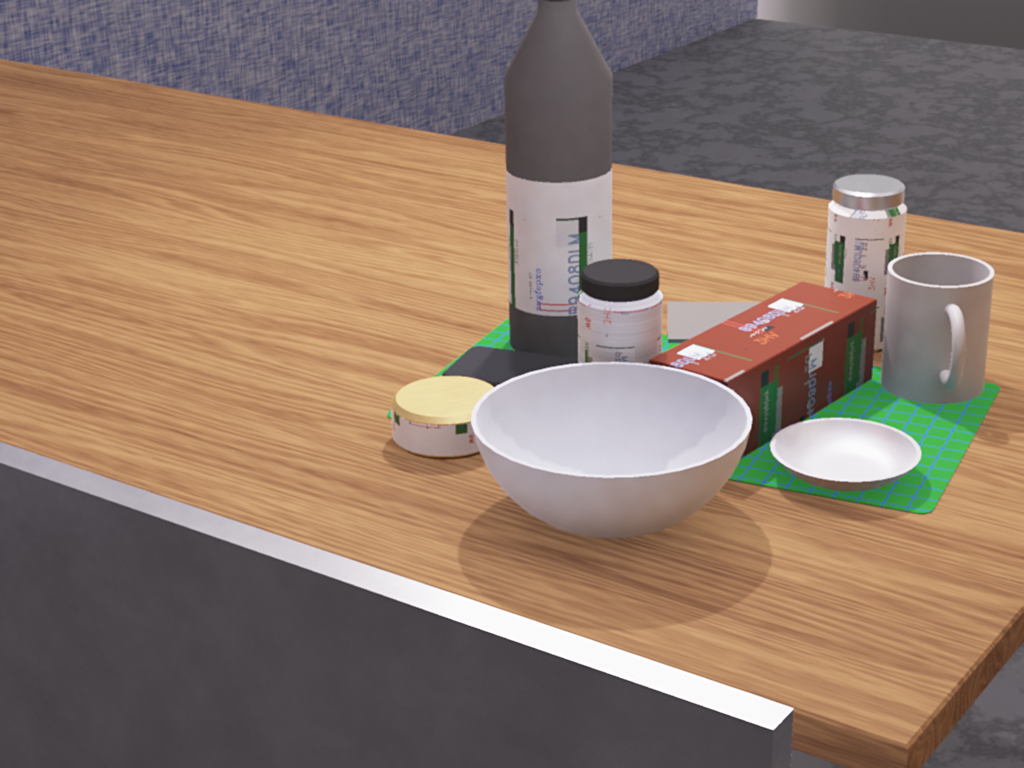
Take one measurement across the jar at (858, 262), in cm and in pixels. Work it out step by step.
Real size ≈ 5.1 cm
Opposite edges: (826, 260), (888, 264)
Size in pixels = √((888 − 826)² + (264 − 260)²) = 62 px
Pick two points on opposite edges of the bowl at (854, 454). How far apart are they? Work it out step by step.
Real size ≈ 10.4 cm
Opposite edges: (773, 454), (920, 454)
Size in pixels = 920 − 773 = 147 px
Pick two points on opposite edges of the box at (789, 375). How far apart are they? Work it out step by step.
Real size ≈ 9.6 cm
Opposite edges: (749, 309), (813, 414)
Size in pixels = √((813 − 749)² + (414 − 309)²) = 123 px
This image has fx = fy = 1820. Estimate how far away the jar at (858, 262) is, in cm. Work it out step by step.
Depth = focal length × real size / size in pixels = 1820 × 5.1 / 62 = 149.7 cm
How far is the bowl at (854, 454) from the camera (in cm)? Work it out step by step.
Depth = focal length × real size / size in pixels = 1820 × 10.4 / 147 = 128.8 cm
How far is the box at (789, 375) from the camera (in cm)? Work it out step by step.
Depth = focal length × real size / size in pixels = 1820 × 9.6 / 123 = 142.0 cm
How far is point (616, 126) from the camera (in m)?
5.06
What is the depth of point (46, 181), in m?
2.05
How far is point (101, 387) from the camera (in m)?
1.50
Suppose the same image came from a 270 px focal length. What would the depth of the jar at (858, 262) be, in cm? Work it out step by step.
Depth = focal length × real size / size in pixels = 270 × 5.1 / 62 = 22.2 cm
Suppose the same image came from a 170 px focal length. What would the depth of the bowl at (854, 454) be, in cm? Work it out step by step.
Depth = focal length × real size / size in pixels = 170 × 10.4 / 147 = 12.0 cm
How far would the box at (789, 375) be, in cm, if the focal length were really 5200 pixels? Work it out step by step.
Depth = focal length × real size / size in pixels = 5200 × 9.6 / 123 = 405.9 cm
